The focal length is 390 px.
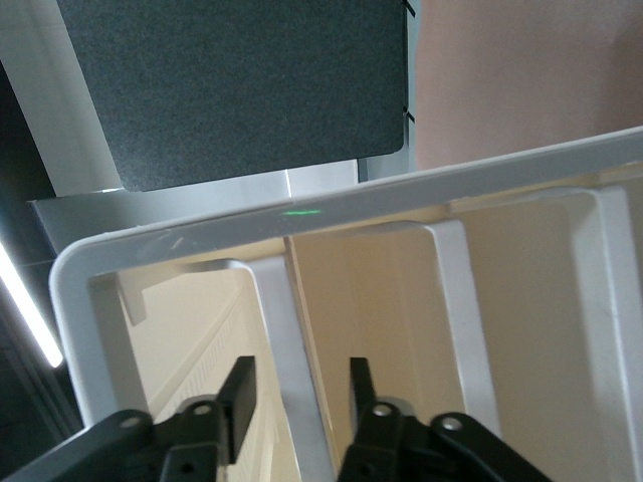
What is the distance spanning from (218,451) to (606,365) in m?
0.165

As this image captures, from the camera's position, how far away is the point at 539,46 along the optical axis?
1.002 ft

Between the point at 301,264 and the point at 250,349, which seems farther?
the point at 250,349

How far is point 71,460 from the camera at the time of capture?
0.092 m

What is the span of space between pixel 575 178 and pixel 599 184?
11 mm

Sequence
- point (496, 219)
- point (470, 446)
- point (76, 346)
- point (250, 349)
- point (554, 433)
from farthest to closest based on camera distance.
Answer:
1. point (250, 349)
2. point (554, 433)
3. point (496, 219)
4. point (76, 346)
5. point (470, 446)

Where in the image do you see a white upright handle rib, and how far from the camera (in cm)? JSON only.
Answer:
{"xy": [292, 373], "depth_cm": 13.3}

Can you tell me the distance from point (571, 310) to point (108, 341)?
0.627 feet

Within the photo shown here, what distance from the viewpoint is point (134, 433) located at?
10.4cm

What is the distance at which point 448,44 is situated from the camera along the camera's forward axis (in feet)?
1.473

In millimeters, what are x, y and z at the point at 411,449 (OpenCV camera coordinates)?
(24, 56, 107)

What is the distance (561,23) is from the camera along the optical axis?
28.0 centimetres

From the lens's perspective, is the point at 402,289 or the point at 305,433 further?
the point at 402,289

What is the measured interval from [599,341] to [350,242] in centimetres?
11.7

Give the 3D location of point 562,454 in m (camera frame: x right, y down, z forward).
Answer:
(0.117, 0.103, 0.191)

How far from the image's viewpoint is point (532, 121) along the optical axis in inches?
12.86

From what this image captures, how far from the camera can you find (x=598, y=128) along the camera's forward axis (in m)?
0.263

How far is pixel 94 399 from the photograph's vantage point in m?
0.128
